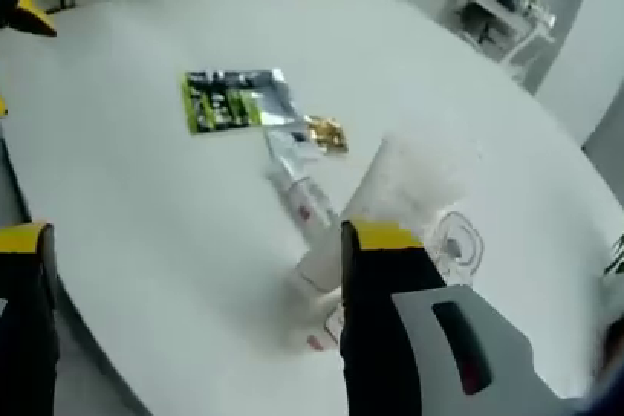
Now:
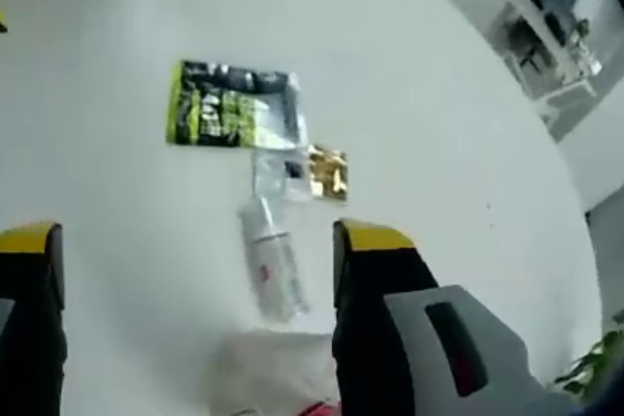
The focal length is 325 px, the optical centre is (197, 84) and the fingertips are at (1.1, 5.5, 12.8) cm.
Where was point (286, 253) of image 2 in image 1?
[315, 192]
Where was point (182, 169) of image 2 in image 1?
[206, 149]
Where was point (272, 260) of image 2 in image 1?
[305, 201]
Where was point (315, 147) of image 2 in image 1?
[311, 118]
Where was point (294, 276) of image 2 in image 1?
[328, 206]
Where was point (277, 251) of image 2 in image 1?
[304, 192]
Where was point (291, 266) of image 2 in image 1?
[323, 200]
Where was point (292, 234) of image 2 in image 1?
[315, 179]
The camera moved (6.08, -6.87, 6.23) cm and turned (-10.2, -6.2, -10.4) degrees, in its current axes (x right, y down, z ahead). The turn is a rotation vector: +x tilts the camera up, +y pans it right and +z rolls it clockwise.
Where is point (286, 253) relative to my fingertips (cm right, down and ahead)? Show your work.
Same point in image 1: (315, 192)
Lens distortion: too large to triangulate
Depth ≈ 24.6 cm
Right of the camera ≈ 7.7 cm
Down from the camera ≈ 14.6 cm
Offset = (right, down, depth) - fingertips = (7.7, 14.6, 24.6) - (1.1, 5.5, 12.8) = (6.6, 9.1, 11.8) cm
Between the fingers? no
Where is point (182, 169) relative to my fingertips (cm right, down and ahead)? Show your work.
Same point in image 1: (206, 149)
Lens distortion: small
Without the rotation = (206, 149) rotated by (10.2, 6.2, 10.4) degrees = (234, 95)
Parallax in y = 95 - 169 = -74 px
Pixels from centre = 95 - 84 = 11 px
Depth = (focal length · move down - pixels from centre · move ahead) / parallax = (325 · (-6.87) - 11 · 6.23) / (-74) = (-2232.75 - 68.53) / (-74) = -2301.28 / (-74) = 31.1 cm
Right of the camera ≈ -1.5 cm
Down from the camera ≈ 8.3 cm
Offset = (right, down, depth) - fingertips = (-1.5, 8.3, 31.1) - (1.1, 5.5, 12.8) = (-2.6, 2.8, 18.3) cm
Between the fingers? no
